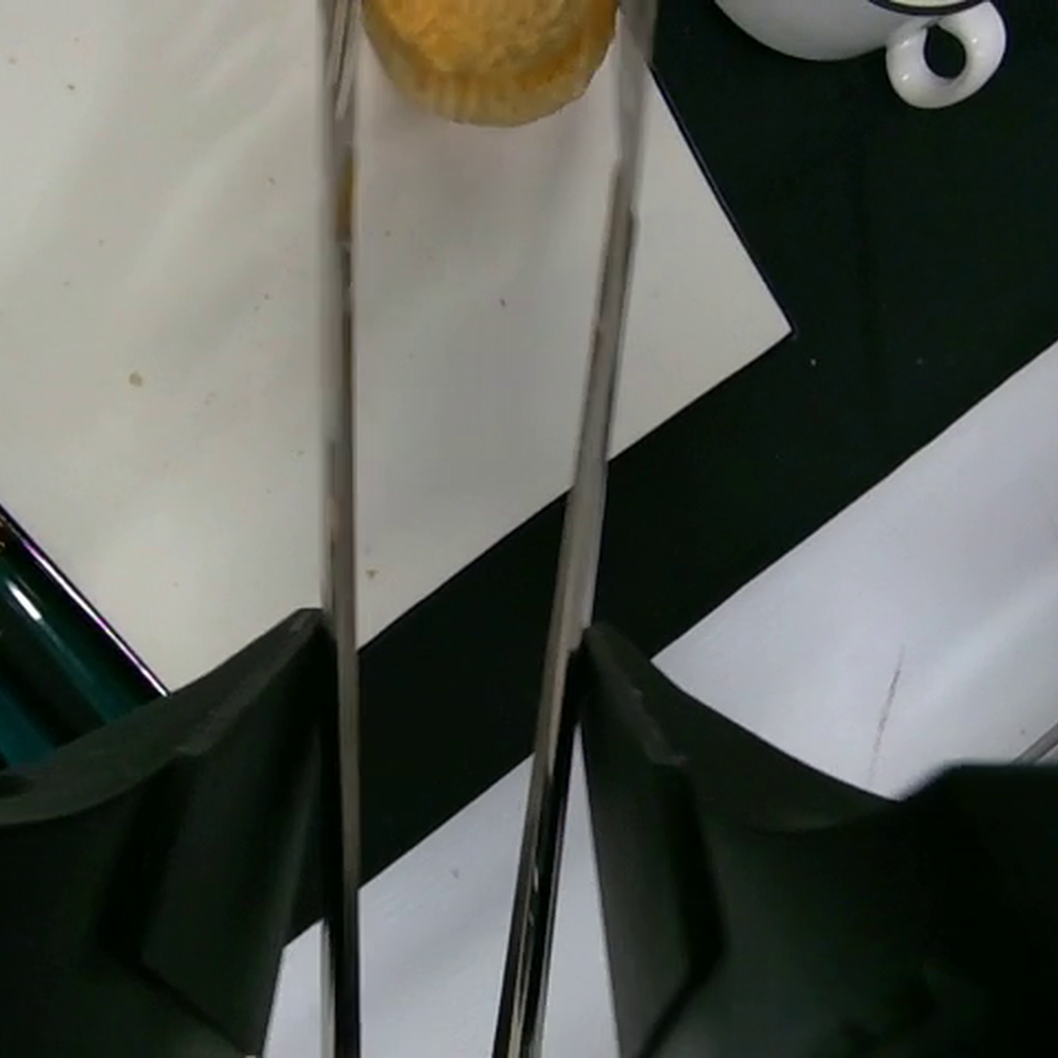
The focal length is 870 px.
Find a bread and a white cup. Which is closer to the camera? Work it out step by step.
Bread: pixel (477, 60), depth: about 19.8 cm
White cup: pixel (981, 31), depth: about 23.1 cm
Depths: 19.8 < 23.1
Answer: bread
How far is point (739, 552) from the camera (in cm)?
29.5
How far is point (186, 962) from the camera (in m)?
0.085
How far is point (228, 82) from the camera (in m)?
0.215
